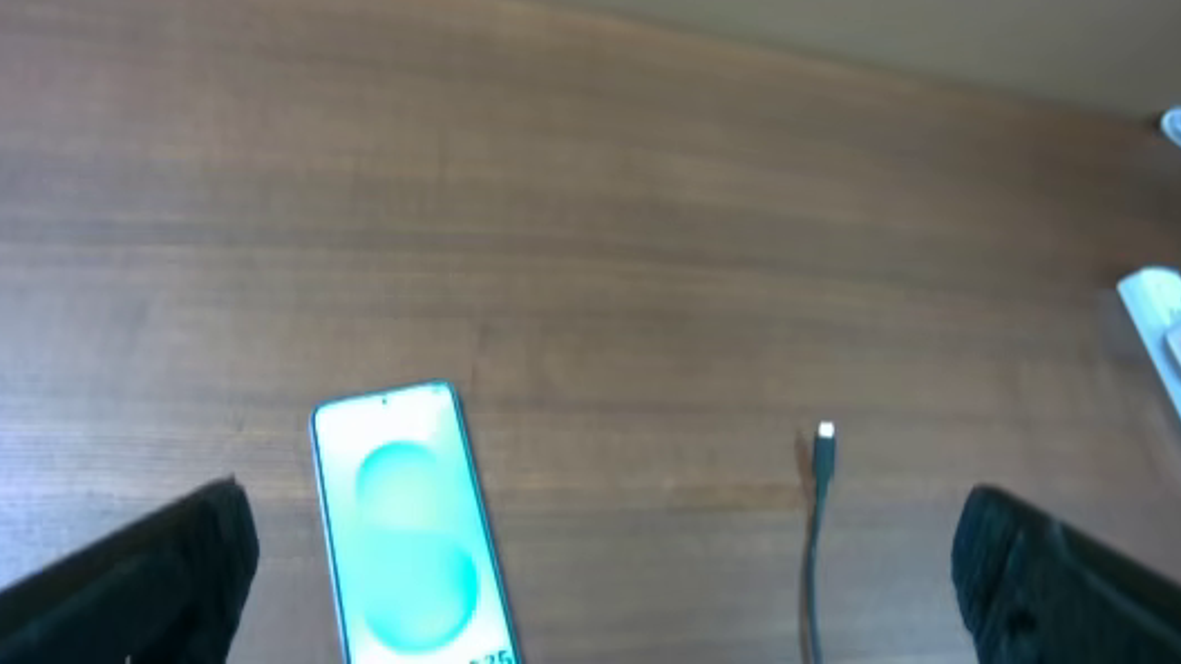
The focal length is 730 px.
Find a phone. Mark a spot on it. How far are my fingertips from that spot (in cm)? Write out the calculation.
Where the fingertips would meet: at (609, 519), depth: about 9.5 cm
Phone: at (423, 615), depth: about 31.7 cm
Forward = object depth - fingertip depth = 31.7 - 9.5 = 22.2 cm
Right of the fingertips: about -8.4 cm
Down from the fingertips: about 12.2 cm
Total distance = sqrt(forward^2 + right^2 + down^2) = sqrt(22.2^2 + (-8.4)^2 + 12.2^2) = 26.7 cm
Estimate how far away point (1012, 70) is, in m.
0.68
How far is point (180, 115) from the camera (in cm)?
41.7
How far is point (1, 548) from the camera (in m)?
0.29
